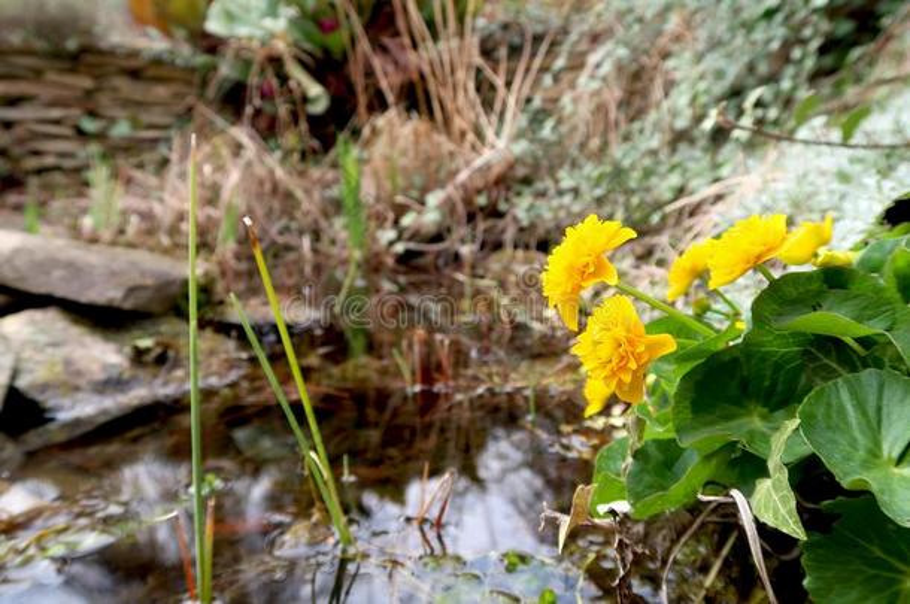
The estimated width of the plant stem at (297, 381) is 0.5cm.
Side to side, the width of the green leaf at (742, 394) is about 7.0cm.
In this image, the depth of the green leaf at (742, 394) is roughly 40.2cm.
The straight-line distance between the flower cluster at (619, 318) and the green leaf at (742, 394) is 6.7cm.
